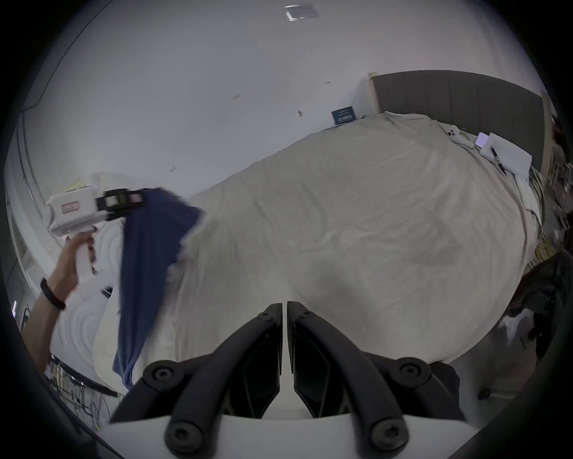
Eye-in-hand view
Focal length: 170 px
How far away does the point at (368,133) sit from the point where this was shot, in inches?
26.8 in.

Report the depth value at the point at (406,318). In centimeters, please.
17.6 cm.

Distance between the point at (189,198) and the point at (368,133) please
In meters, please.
1.239 m.

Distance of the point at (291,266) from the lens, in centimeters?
32.3 cm.

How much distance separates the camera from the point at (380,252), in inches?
10.6 in.

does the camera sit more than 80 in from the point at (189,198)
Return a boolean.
False

